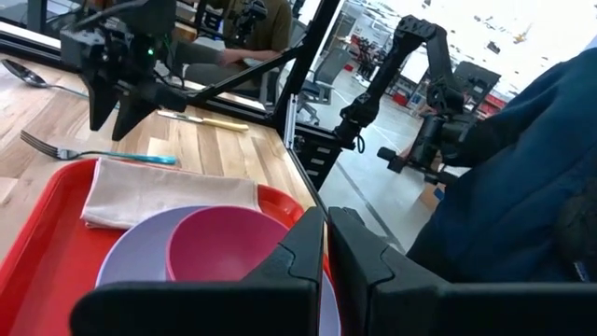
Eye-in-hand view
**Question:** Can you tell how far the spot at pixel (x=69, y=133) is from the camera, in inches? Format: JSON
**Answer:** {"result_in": 18.8}

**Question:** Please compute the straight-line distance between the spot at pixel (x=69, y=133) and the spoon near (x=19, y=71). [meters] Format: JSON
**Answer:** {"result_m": 0.192}

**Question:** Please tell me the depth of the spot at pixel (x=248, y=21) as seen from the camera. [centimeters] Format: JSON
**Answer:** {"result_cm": 180.9}

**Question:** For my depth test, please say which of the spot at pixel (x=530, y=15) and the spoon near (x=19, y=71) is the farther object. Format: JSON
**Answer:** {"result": "spot at pixel (x=530, y=15)"}

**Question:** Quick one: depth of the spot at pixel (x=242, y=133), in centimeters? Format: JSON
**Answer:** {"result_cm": 75.7}

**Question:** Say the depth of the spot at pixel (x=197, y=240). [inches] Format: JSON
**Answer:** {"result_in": 12.8}

